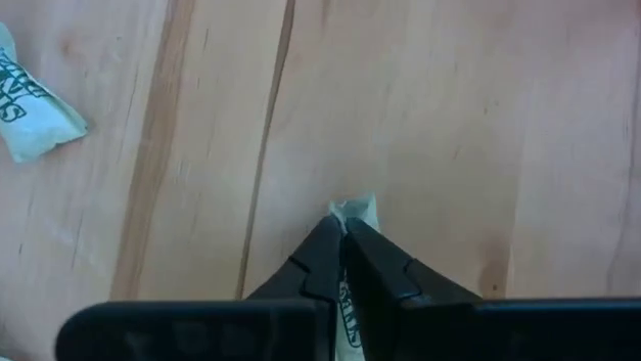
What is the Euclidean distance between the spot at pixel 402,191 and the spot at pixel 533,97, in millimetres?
55
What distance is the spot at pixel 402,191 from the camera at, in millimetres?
111
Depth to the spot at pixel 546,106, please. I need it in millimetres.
111
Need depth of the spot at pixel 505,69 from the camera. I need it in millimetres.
113
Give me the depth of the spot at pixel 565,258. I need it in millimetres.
108
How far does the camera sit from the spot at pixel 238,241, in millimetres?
112
